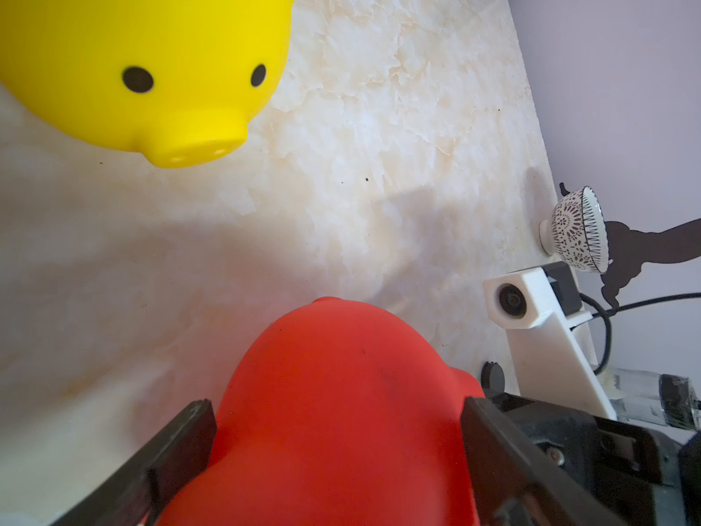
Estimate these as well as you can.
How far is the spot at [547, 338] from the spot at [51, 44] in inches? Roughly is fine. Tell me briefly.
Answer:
Roughly 10 inches.
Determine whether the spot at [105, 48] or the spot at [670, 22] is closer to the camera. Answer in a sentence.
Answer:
That would be the spot at [105, 48].
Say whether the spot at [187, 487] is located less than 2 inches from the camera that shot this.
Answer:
No
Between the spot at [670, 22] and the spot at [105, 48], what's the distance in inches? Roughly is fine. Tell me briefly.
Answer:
roughly 28 inches
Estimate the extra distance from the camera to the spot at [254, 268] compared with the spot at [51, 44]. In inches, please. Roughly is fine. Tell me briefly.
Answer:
Roughly 4 inches.
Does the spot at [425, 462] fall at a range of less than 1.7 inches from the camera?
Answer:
No
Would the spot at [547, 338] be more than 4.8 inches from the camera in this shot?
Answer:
Yes
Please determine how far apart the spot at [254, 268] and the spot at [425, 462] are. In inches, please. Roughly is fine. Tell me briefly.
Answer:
5 inches or so.
